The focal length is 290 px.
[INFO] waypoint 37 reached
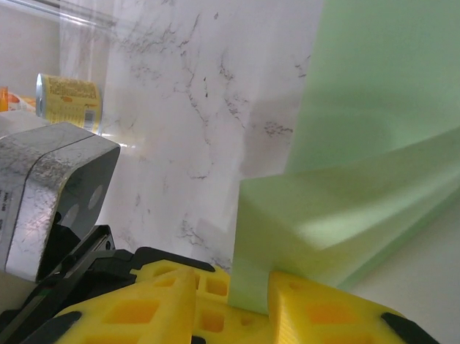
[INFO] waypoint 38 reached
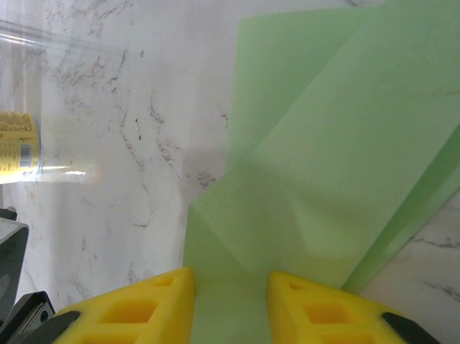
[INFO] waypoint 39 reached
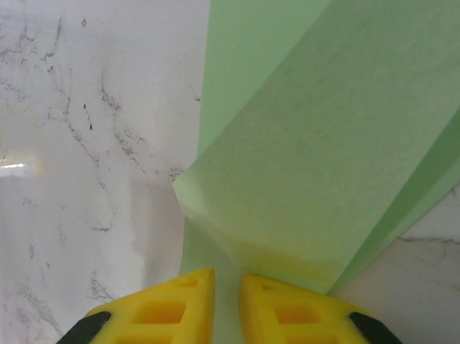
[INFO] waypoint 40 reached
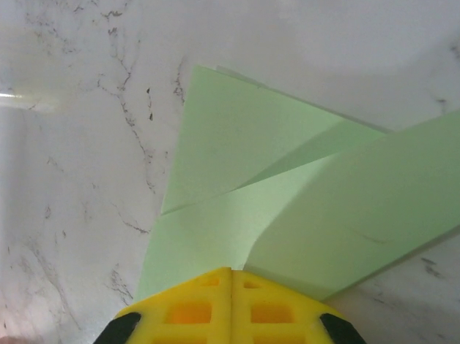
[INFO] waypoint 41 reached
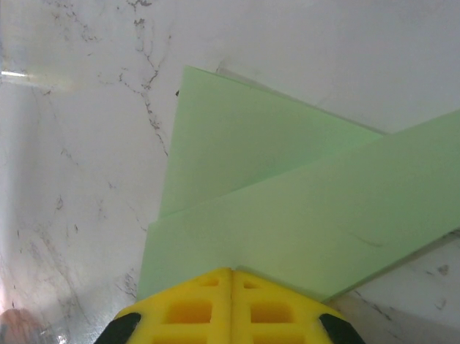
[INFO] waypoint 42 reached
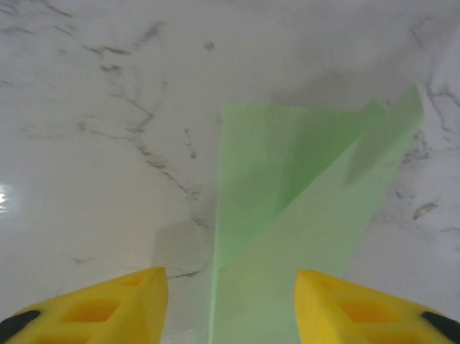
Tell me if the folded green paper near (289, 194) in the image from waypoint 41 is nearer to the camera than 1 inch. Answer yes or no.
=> no
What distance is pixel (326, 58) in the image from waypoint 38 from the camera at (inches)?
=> It's about 3.1 inches away.
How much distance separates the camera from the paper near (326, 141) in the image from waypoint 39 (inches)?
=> About 2.8 inches from the camera.
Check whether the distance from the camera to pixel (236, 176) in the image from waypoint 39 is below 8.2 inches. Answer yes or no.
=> yes
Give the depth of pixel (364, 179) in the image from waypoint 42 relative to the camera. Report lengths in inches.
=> Close to 5.2 inches.
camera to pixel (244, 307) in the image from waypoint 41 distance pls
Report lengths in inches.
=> Depth: 2.6 inches.
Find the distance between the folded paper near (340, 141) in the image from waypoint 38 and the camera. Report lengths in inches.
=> Looks like 3.0 inches.
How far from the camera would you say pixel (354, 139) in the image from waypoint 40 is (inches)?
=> 2.5 inches, roughly.
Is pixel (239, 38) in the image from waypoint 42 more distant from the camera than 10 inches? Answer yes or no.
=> no
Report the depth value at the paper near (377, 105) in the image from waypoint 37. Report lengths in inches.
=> It's about 3.7 inches away.
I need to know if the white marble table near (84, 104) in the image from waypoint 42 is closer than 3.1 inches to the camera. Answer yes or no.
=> no
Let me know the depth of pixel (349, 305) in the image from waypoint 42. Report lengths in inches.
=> The depth is 2.7 inches.
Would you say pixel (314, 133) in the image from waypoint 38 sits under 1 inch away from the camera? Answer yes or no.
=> no
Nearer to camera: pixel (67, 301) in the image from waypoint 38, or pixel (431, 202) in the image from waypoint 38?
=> Closer: pixel (431, 202) in the image from waypoint 38
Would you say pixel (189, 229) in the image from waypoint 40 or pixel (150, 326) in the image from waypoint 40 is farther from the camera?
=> Pixel (189, 229) in the image from waypoint 40 is further away.
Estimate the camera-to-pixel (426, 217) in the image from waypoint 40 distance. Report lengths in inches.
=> Its depth is about 2.2 inches.
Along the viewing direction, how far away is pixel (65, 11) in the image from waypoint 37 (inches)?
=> Pixel (65, 11) in the image from waypoint 37 sits about 22.4 inches away.
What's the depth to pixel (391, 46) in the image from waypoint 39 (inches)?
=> Roughly 2.4 inches from the viewpoint.
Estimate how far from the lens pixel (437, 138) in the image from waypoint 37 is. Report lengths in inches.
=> I'd say 3.2 inches.
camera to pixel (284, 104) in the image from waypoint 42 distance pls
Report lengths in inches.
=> Depth: 4.9 inches.
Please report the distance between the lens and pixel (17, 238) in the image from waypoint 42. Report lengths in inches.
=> I'd estimate 4.1 inches.
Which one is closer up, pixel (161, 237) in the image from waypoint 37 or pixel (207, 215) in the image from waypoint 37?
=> pixel (207, 215) in the image from waypoint 37
